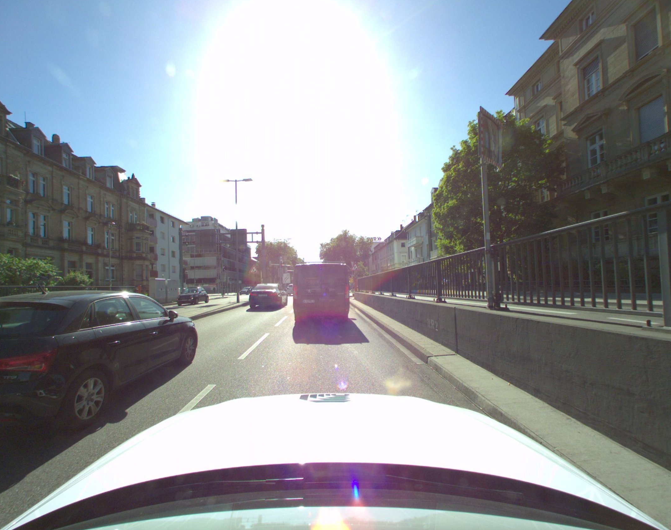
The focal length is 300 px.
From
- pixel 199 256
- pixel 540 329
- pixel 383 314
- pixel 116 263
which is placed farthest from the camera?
pixel 199 256

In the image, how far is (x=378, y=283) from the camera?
14966 mm

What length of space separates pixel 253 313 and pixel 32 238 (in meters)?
28.5

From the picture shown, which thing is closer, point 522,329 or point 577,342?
point 577,342

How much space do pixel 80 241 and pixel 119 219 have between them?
743 centimetres

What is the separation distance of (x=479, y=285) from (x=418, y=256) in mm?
50529

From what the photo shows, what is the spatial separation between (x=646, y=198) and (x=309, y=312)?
670 inches

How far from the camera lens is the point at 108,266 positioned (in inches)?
1491

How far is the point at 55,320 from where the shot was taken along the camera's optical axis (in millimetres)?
2934

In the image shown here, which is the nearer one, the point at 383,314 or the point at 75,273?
the point at 383,314

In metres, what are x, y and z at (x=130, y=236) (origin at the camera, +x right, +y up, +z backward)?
(-28.74, 3.89, -41.35)

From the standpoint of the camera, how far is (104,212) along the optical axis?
38.3 m

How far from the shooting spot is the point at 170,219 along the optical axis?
5409 centimetres

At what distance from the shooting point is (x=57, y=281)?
30.0 metres

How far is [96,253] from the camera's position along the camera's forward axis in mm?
35261

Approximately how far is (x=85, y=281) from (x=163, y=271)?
2253 cm

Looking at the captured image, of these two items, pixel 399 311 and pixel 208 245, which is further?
pixel 208 245

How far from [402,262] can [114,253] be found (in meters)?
56.1

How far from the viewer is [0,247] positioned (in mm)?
22896

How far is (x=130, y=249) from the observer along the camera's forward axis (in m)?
41.2

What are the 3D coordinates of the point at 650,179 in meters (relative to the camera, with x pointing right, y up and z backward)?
(14.50, 3.88, -15.01)

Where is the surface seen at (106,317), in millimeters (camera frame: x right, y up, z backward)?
(-2799, -637, -3548)

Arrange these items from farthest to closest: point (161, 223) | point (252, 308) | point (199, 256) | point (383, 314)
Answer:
1. point (199, 256)
2. point (161, 223)
3. point (252, 308)
4. point (383, 314)
